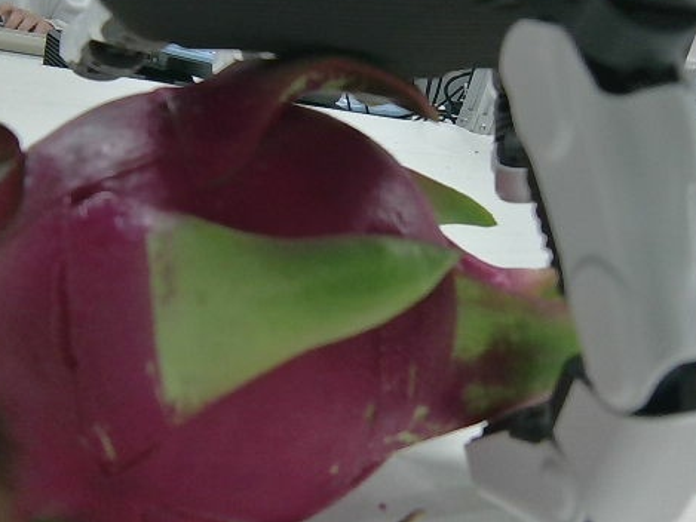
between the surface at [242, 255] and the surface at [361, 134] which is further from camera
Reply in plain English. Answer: Comparing the surface at [242, 255] with the surface at [361, 134], the object at greater depth is the surface at [361, 134].
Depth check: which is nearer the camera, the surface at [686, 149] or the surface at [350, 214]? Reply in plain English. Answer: Of the surface at [350, 214] and the surface at [686, 149], the one nearer the lens is the surface at [686, 149].
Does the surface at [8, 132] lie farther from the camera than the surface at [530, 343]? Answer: nope
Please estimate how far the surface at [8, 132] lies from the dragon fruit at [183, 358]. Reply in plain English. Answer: Measured in 3D, the distance from the surface at [8, 132] to the dragon fruit at [183, 358] is 4.6 cm.
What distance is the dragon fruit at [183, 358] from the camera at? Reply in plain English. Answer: The distance from the camera to the dragon fruit at [183, 358] comes out to 10.4 cm.
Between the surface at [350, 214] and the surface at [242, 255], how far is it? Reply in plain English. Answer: The distance separating the surface at [242, 255] and the surface at [350, 214] is roughly 2.3 cm.
